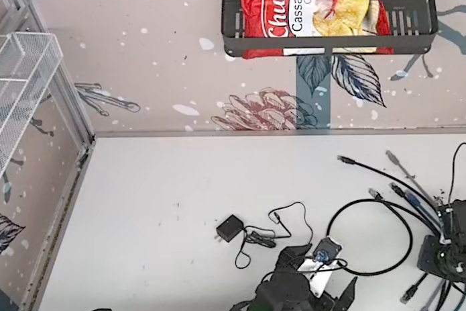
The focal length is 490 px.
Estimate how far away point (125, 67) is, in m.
1.136
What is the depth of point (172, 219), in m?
1.086
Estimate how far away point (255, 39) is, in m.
0.925
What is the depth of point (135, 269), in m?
1.003
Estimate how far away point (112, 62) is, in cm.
113.9
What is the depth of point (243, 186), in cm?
113.0
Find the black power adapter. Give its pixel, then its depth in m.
(229, 228), 1.040 m
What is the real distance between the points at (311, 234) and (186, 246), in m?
0.265
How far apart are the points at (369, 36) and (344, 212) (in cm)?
38.5
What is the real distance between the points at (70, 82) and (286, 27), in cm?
58.4
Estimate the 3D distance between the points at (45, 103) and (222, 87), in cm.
41.1
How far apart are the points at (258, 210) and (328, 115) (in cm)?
34.8
